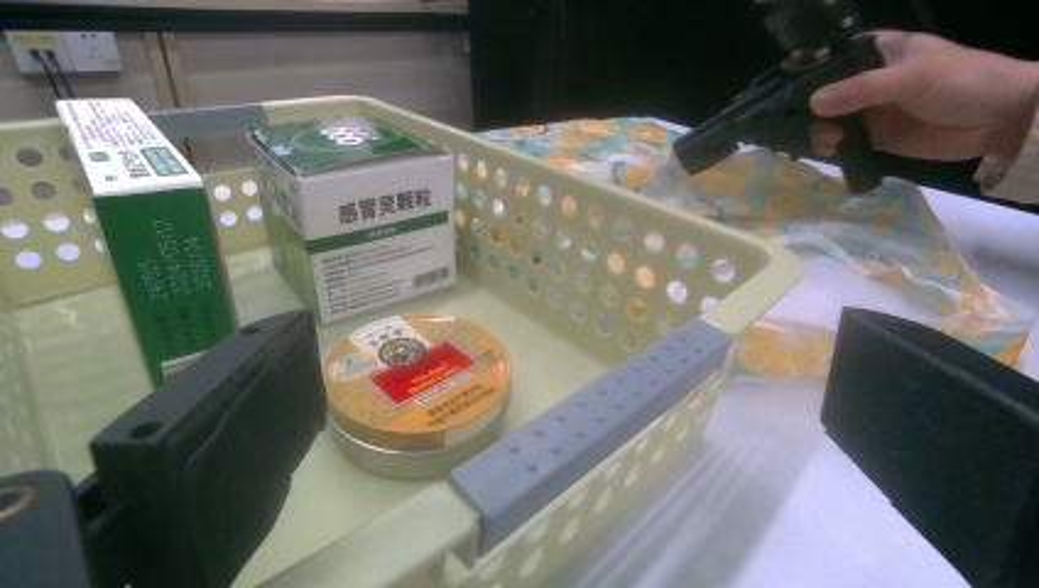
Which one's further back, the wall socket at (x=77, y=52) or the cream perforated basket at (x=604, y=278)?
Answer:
That would be the wall socket.
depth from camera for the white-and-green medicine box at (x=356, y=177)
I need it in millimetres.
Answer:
Maybe 235 millimetres.
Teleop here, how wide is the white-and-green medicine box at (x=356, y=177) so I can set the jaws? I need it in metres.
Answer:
The white-and-green medicine box at (x=356, y=177): about 0.102 metres.
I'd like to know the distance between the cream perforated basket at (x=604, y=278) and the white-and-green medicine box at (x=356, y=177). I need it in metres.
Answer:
Around 0.118 metres.
